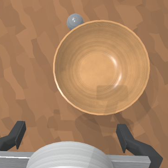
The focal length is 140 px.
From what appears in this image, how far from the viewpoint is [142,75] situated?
0.281m

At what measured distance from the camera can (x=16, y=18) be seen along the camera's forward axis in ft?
1.022

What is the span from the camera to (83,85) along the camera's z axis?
30.8cm

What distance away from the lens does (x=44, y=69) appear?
0.309m

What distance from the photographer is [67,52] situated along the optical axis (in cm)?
28.7

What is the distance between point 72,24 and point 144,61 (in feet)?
0.503

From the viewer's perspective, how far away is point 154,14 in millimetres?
332

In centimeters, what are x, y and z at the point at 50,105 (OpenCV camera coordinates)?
(-7.4, 4.7, 30.5)

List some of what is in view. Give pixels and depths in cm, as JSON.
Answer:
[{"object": "ball", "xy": [74, 21], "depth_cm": 28.5}, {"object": "bowl", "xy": [101, 67], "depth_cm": 31.3}]

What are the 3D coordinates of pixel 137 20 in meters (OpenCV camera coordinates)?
(0.112, -0.136, 0.329)

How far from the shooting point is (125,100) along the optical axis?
27.8 centimetres

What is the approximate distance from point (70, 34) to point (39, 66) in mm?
99

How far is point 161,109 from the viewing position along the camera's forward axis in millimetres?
321
